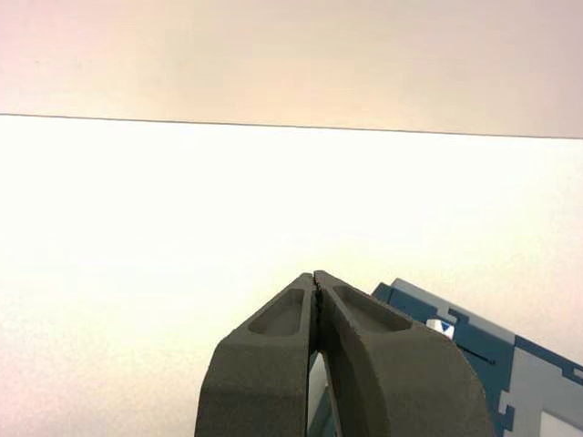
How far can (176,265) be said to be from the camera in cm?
38.2

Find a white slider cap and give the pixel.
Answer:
[441,329]

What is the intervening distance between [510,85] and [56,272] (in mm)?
549

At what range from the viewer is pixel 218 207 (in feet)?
1.402

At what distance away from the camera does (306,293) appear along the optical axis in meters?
0.115

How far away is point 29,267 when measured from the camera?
36.0 centimetres

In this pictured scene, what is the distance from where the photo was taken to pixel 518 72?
1.557 feet

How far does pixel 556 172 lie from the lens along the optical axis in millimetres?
540

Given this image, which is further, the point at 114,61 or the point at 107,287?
the point at 114,61

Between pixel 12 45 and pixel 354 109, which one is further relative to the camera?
pixel 354 109

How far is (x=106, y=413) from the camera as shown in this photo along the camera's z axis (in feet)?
0.997

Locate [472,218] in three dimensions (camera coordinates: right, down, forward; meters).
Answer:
(0.216, 0.001, 0.472)

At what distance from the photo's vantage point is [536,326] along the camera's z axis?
40.4cm

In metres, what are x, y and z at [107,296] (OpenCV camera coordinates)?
(-0.167, 0.071, 0.356)

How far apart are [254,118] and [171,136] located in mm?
103

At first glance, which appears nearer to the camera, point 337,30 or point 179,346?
point 179,346

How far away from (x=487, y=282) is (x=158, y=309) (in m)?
0.339

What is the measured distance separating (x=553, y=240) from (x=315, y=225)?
0.953 feet
